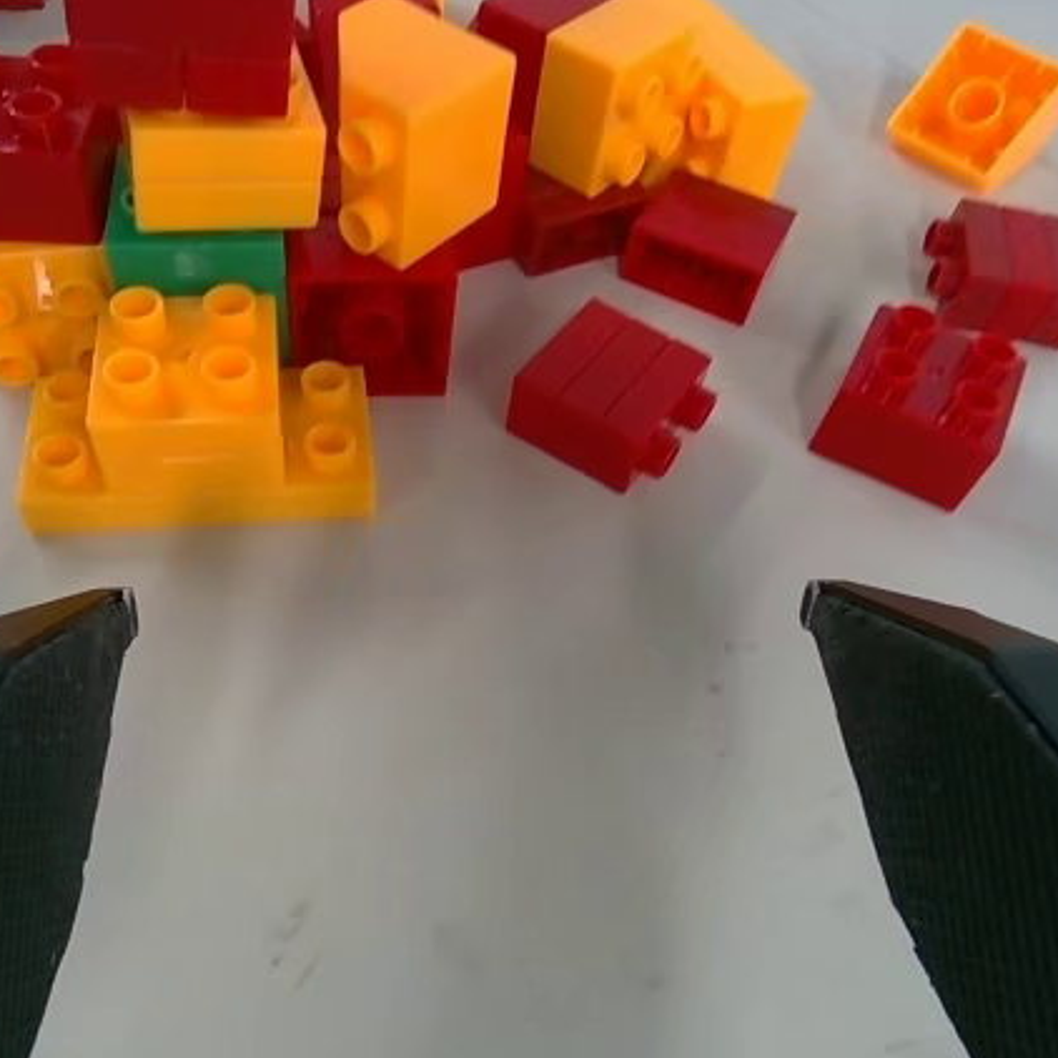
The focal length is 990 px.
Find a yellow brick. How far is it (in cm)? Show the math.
Pixel: (424, 94)
Edges: (426, 11), (426, 254)
Apparent size = 254 − 11 = 243 px
Actual size ≈ 4.1 cm
Depth = focal length × actual size / apparent size = 990 × 4.1 / 243 = 16.7 cm
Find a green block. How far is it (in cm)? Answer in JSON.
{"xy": [174, 261], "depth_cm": 16.8}
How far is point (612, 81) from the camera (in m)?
0.192
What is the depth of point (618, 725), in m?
0.159
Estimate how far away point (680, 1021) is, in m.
0.133
